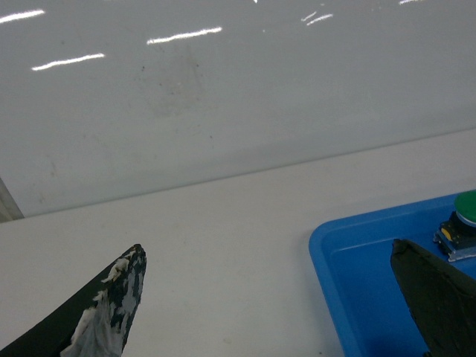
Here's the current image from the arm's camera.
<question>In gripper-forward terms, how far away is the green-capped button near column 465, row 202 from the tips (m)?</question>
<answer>0.159m</answer>
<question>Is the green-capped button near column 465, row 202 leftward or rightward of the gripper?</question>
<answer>right</answer>
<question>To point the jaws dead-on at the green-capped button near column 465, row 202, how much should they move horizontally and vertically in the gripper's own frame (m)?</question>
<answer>0.199m to the right; 0.087m down</answer>
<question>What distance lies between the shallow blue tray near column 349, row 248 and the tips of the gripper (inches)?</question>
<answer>11.1in</answer>
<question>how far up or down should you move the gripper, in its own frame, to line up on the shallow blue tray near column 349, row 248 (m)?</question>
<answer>0.173m down</answer>
